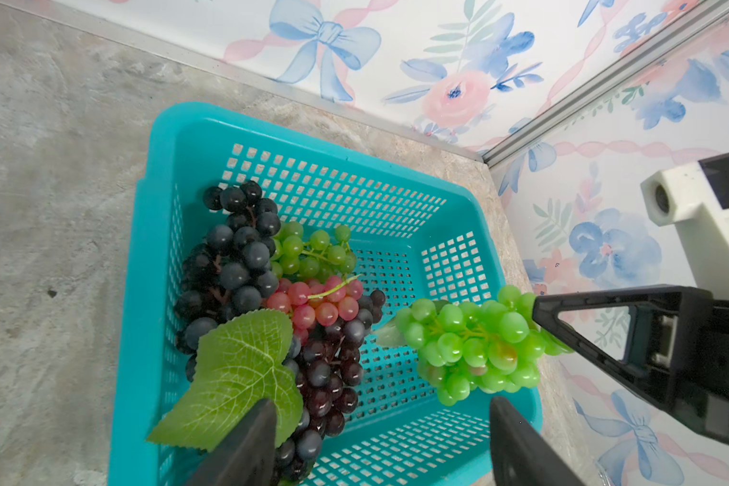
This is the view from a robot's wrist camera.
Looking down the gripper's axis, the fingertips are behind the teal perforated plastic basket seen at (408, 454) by nine centimetres.
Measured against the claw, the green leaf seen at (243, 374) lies left.
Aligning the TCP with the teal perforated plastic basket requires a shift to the right.
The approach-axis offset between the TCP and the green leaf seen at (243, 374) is five centimetres.
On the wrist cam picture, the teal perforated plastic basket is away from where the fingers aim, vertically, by eighteen centimetres down.
